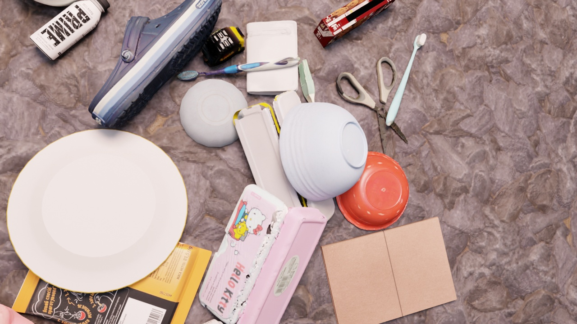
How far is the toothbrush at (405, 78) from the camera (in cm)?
69.8
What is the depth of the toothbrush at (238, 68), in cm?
62.9
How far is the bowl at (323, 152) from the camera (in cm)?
59.2
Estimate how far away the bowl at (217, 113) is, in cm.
62.3
